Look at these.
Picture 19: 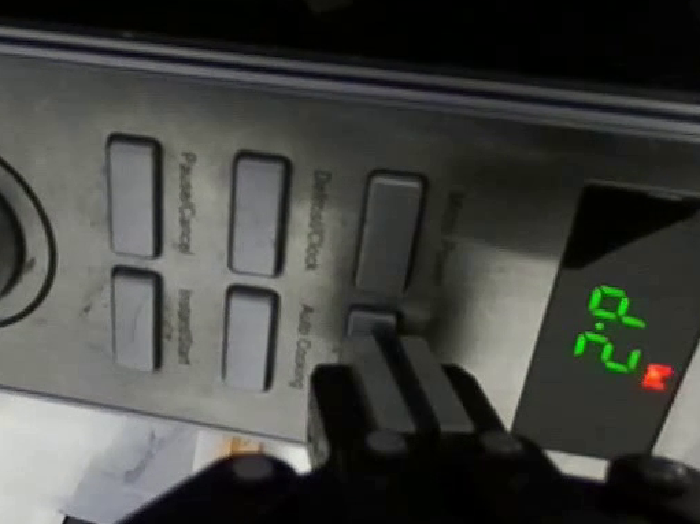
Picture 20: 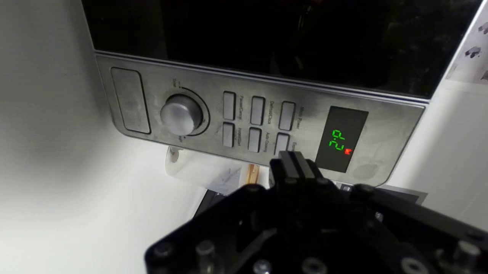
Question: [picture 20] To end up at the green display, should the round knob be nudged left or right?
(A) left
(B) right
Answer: B

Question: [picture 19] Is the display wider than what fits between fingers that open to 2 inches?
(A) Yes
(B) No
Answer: B

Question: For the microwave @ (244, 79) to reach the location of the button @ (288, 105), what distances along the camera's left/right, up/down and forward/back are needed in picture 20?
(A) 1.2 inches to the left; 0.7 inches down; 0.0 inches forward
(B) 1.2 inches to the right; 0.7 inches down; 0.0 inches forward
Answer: B

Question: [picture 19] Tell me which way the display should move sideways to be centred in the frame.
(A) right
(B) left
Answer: B

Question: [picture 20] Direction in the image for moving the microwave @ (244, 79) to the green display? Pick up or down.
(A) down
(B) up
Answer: A

